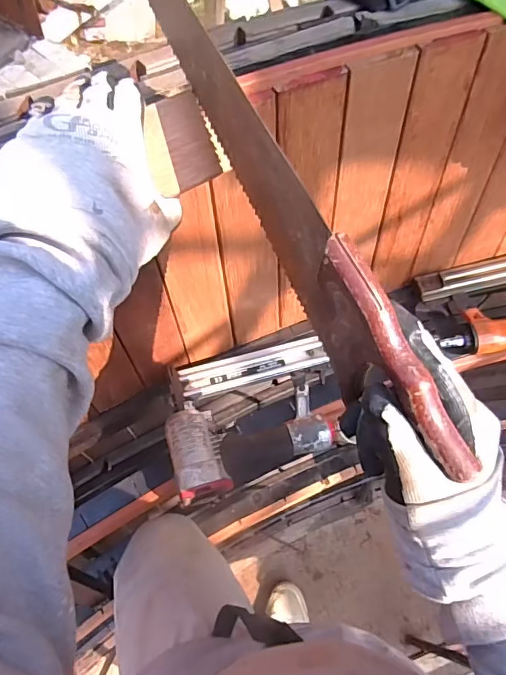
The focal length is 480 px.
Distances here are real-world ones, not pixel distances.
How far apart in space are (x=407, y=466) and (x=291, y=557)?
110.6 centimetres

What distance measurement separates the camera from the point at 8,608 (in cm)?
24.5

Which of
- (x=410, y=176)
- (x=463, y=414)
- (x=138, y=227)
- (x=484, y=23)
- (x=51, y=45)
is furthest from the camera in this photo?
(x=51, y=45)

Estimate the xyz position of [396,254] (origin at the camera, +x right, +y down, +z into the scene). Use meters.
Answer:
(0.190, -0.108, 0.643)

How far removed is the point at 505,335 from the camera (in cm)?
61.5

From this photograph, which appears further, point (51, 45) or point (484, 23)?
point (51, 45)

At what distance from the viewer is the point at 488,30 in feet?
1.432

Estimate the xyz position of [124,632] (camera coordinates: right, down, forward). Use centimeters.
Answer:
(-15.2, 35.1, 55.9)

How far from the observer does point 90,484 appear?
0.771 m

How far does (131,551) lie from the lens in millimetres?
677

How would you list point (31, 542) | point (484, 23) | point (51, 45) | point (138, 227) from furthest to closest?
point (51, 45) → point (484, 23) → point (138, 227) → point (31, 542)

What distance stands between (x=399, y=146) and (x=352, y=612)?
45.36 inches

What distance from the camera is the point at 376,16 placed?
44.9 centimetres

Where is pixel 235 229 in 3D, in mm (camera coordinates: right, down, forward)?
(-18, -109, 496)

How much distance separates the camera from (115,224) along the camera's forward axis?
12.21 inches

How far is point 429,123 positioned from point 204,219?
24.7 cm

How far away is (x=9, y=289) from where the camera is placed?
10.60 inches

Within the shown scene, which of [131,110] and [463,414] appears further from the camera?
[131,110]

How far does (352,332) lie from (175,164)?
7.55 inches

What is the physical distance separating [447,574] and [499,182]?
48.1 cm

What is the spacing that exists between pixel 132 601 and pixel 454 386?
0.498 metres

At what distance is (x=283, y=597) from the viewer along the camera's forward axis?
3.877 feet

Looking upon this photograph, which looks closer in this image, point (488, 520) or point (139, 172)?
point (488, 520)
